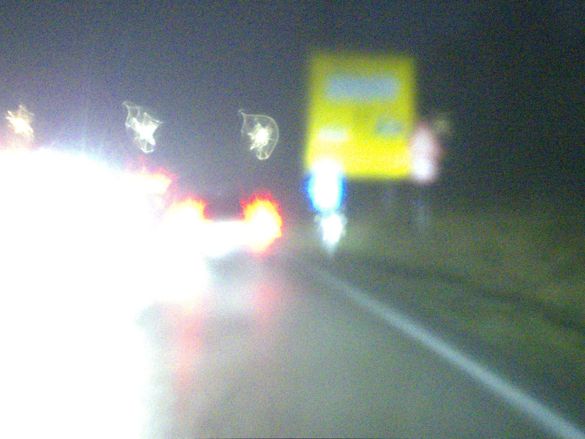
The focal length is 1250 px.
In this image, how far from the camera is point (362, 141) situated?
4082cm

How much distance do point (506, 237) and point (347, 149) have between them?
13633mm

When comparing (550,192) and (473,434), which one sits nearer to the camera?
(473,434)

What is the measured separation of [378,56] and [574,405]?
3275 centimetres

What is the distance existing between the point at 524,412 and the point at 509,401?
1.76 ft

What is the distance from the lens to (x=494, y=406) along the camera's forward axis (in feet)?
29.3

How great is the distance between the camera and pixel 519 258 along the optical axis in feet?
82.2

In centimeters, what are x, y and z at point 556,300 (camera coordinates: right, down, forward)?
(395, 121, 1878)

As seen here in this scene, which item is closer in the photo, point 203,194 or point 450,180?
point 203,194

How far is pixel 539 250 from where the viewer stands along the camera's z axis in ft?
80.5

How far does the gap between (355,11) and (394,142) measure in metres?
4.39

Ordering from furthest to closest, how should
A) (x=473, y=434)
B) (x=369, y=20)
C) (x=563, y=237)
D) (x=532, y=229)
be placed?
(x=369, y=20), (x=532, y=229), (x=563, y=237), (x=473, y=434)

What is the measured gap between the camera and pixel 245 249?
21.3 metres

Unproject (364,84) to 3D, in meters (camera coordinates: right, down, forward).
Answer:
(2.34, -4.37, 40.74)

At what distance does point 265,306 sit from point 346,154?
5.57m

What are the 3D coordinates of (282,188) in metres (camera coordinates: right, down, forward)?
(-0.34, -0.99, 40.79)

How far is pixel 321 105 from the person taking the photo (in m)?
40.6

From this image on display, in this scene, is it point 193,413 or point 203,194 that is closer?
point 193,413

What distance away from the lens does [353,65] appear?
40662 mm

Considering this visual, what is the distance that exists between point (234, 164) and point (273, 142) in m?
1.46

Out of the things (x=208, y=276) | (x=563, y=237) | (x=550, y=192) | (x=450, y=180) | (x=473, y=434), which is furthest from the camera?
(x=450, y=180)

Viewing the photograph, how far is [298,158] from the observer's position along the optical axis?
1604 inches

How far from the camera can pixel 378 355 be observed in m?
40.8
